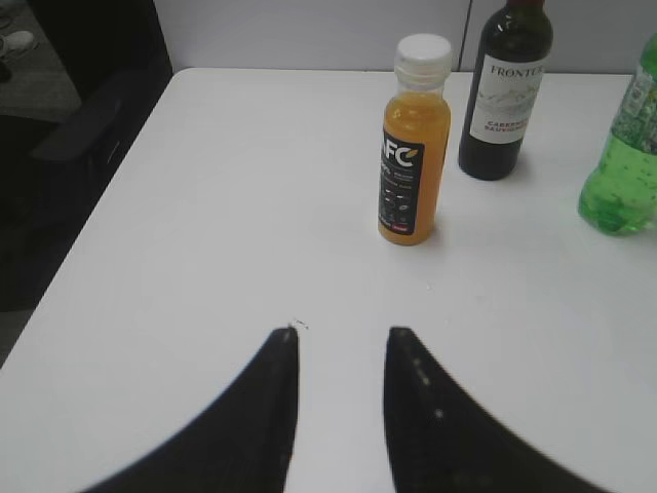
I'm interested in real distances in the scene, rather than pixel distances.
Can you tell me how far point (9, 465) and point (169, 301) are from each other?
0.153 meters

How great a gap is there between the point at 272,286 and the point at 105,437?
0.166m

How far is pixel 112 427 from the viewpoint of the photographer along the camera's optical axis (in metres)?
0.353

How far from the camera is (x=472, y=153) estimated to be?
0.520m

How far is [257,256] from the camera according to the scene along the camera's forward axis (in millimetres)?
462

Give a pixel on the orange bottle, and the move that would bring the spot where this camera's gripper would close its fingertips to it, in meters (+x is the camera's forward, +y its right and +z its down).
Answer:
(415,144), offset (0.263, 0.061, -0.099)

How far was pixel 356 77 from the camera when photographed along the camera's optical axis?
685 millimetres

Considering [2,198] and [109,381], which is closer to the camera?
[109,381]

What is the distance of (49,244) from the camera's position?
882 millimetres

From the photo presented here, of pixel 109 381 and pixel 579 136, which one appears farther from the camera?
pixel 579 136

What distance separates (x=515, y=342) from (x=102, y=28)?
0.980 meters

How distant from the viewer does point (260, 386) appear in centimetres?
8.9

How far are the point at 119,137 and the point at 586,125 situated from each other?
1.965ft

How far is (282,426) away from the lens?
9.5 cm

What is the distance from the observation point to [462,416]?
3.16 inches

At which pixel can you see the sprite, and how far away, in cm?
(623, 154), 41.6 cm

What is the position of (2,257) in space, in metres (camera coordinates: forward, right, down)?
(0.871, -0.565, 0.043)

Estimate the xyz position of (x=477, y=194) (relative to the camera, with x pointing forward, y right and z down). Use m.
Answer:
(0.520, 0.150, -0.039)

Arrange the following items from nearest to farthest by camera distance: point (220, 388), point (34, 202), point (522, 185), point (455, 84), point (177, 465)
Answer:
1. point (177, 465)
2. point (220, 388)
3. point (522, 185)
4. point (455, 84)
5. point (34, 202)

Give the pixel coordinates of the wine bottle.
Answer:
(504,88)
